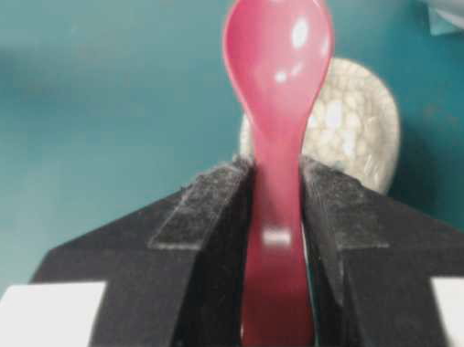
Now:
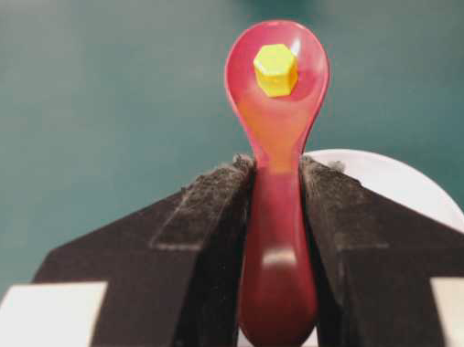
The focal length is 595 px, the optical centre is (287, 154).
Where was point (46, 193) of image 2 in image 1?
out of view
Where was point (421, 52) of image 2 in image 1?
out of view
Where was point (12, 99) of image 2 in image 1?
out of view
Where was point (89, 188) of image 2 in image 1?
out of view
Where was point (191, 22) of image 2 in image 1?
out of view
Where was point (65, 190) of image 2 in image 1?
out of view
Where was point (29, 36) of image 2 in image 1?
out of view
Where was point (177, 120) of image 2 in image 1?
out of view
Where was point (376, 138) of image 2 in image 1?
out of view
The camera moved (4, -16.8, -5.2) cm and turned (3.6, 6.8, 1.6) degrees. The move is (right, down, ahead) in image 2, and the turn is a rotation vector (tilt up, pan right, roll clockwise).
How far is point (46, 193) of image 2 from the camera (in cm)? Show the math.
In image 1: out of view, so can't triangulate
Depth by eye ≈ 44.8 cm
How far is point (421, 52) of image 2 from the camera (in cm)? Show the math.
In image 1: out of view, so can't triangulate
Depth by eye ≈ 51.8 cm
